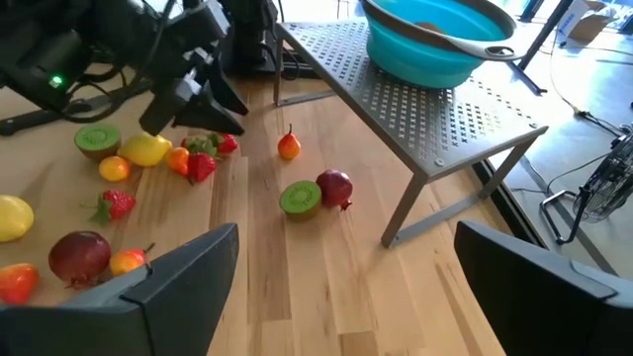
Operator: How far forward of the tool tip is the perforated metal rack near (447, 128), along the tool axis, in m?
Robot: About 0.249 metres along the axis.
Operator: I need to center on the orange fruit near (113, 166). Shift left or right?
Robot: Should be left.
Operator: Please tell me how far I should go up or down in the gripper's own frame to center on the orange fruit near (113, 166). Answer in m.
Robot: Shift 0.064 metres down.
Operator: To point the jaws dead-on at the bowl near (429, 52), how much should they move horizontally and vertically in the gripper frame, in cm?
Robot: It's 10.1 centimetres right and 6.0 centimetres up.
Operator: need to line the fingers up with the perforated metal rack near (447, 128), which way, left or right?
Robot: Hmm, right.
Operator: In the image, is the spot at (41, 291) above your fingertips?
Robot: No.
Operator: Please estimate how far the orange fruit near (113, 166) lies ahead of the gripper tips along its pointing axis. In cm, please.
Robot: 25.7 centimetres more.
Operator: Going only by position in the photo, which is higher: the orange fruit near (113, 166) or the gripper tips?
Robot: In the photo, the orange fruit near (113, 166) appears higher than the gripper tips.
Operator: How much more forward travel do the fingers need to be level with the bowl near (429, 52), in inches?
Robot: Still 10.3 inches.
